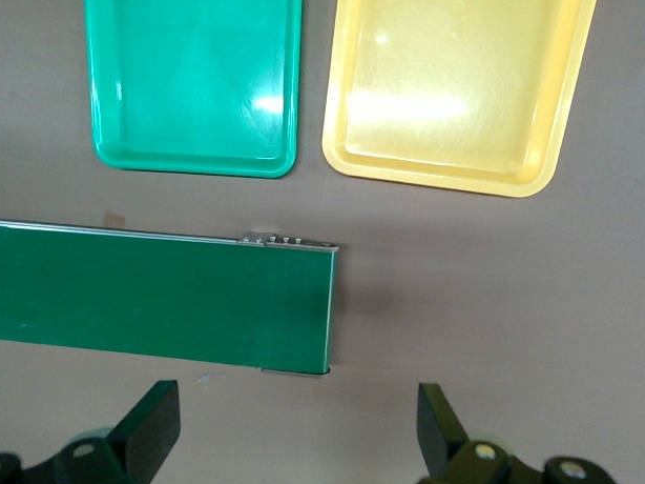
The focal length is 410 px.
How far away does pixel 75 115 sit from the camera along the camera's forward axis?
0.522 m

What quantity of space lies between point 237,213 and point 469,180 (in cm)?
28.6

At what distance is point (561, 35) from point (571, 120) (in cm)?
9.3

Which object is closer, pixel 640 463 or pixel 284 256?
pixel 284 256

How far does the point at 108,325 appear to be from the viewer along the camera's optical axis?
0.499 meters

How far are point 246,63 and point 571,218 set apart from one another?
0.434 metres

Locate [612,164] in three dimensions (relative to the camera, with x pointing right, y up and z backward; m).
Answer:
(0.340, 0.090, -0.466)

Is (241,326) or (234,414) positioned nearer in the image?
(241,326)

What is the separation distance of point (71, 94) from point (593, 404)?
0.789 meters

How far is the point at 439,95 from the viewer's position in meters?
0.470

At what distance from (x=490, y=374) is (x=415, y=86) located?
0.381m

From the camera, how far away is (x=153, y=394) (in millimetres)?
138

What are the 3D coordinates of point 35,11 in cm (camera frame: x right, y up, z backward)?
(-35.0, 28.1, -50.0)

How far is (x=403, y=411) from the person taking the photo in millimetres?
561

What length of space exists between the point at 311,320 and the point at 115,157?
0.316 meters

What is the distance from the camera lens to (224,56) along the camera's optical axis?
48.7 centimetres

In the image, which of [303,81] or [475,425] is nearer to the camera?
[303,81]

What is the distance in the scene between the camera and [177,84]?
50.0 cm

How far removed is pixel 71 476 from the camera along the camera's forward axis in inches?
3.78

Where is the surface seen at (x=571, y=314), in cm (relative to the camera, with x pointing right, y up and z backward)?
(31.8, -9.2, -50.8)

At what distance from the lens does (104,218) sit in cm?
54.7
